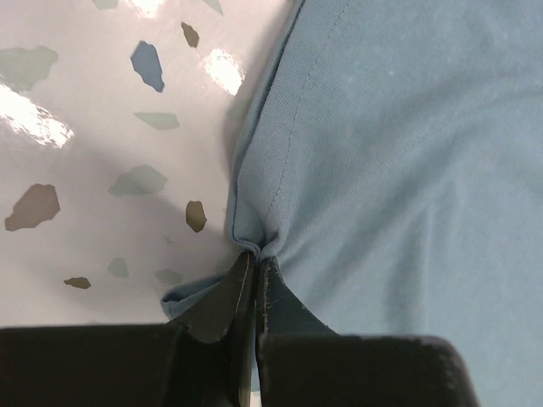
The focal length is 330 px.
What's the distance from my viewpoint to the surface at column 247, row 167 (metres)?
0.134 m

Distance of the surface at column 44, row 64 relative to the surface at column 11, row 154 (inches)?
1.2 in

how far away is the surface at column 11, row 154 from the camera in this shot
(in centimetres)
10.5 cm

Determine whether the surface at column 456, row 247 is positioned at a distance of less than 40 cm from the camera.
yep

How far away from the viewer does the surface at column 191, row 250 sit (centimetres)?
13.9 cm

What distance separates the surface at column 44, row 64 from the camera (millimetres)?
100 mm

